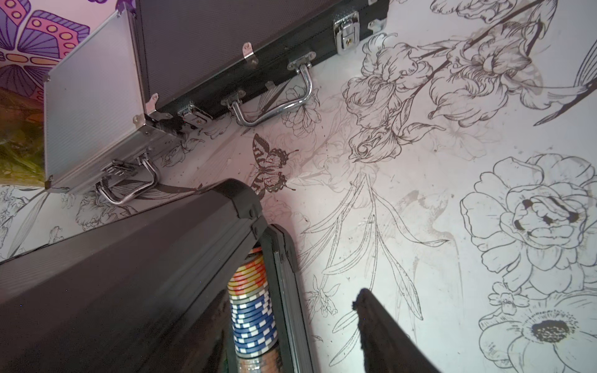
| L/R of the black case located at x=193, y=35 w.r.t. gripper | left |
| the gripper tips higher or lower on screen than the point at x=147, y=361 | higher |
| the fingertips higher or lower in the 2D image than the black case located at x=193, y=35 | lower |
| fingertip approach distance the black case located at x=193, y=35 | 239 mm |
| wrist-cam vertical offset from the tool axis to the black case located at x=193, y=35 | up 124 mm |
